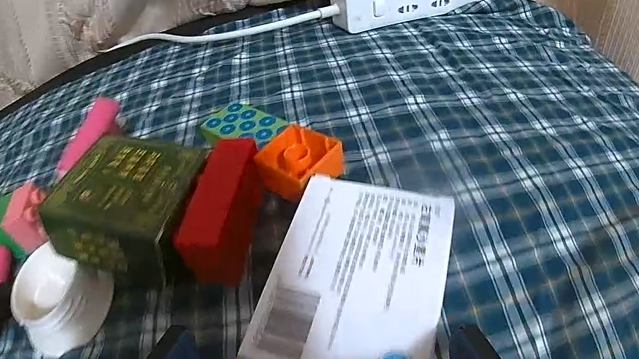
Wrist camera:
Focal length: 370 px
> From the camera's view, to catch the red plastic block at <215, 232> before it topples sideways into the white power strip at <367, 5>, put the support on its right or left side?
right
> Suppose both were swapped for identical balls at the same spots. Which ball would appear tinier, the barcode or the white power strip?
the white power strip
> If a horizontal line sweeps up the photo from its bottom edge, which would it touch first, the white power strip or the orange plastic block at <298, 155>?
the orange plastic block
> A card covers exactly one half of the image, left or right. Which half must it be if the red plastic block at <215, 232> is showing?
right
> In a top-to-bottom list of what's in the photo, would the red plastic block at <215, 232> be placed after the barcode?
no
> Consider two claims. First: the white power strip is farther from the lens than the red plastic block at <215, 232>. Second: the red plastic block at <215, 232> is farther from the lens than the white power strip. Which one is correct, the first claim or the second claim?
the first claim
